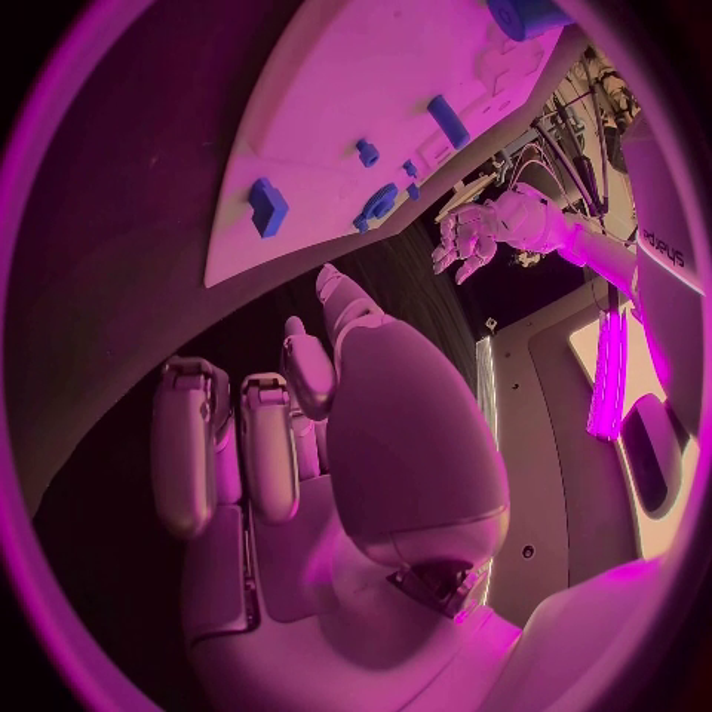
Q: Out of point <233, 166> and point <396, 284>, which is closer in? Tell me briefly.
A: Closer: point <233, 166>
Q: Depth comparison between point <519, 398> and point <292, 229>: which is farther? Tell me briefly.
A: point <519, 398>
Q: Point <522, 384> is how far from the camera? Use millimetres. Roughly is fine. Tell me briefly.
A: Around 1527 mm.
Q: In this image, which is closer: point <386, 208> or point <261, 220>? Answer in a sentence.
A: I'd say point <261, 220>.
